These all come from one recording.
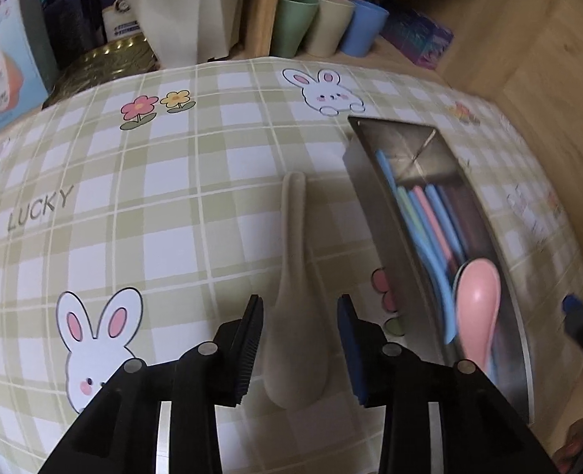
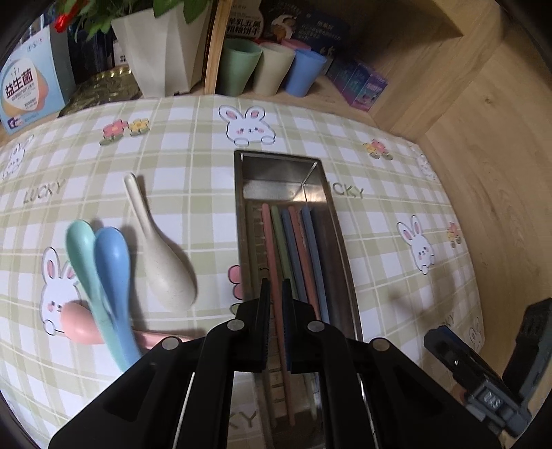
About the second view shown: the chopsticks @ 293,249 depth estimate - 209mm
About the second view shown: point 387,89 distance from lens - 395mm
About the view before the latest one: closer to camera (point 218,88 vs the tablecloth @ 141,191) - the tablecloth @ 141,191
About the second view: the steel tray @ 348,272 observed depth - 175mm
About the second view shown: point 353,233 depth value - 247mm
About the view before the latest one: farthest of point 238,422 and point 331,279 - point 331,279
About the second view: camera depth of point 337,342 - 64mm
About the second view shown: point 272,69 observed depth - 311mm
